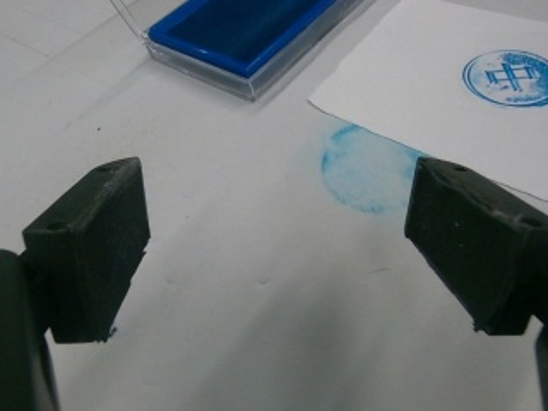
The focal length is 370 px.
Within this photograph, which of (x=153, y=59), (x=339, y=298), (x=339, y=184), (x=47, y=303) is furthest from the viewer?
(x=153, y=59)

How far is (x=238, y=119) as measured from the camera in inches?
7.38

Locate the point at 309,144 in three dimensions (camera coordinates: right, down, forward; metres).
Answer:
(0.016, -0.028, 0.171)

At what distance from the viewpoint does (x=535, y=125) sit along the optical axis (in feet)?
0.517

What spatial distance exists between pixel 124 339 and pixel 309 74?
154mm

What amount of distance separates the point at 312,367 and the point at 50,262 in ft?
0.276

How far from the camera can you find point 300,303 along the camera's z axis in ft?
0.428

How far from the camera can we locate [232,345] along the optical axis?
0.412ft

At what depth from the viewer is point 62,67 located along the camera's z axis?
0.793ft

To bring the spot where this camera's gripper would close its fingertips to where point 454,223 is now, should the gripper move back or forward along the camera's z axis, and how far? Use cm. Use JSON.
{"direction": "back", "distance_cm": 2.1}

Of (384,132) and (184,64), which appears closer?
(384,132)

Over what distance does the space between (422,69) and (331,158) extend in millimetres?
71

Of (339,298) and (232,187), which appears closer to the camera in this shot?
(339,298)

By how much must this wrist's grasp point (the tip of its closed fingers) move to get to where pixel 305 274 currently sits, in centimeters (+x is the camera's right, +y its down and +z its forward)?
(1.1, 3.0, 2.8)

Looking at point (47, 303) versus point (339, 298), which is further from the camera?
point (339, 298)

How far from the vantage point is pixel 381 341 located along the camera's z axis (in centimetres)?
12.0

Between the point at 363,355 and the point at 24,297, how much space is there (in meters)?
0.096

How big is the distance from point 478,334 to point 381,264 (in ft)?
0.118

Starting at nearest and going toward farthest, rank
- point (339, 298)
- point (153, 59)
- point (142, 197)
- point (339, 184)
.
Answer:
point (142, 197) < point (339, 298) < point (339, 184) < point (153, 59)

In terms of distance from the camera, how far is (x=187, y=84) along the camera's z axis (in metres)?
0.210

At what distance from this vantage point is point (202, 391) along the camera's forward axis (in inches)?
4.67

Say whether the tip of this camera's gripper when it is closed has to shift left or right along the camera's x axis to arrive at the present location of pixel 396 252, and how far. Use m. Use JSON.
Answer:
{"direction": "right", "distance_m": 0.044}

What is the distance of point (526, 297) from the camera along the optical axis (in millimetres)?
75

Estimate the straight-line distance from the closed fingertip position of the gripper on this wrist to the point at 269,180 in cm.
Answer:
5.5

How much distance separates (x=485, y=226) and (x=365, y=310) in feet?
0.193

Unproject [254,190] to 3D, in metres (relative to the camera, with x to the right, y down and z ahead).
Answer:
(-0.009, -0.006, 0.161)

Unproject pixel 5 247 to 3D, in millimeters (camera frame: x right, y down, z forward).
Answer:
(-122, 19, 163)
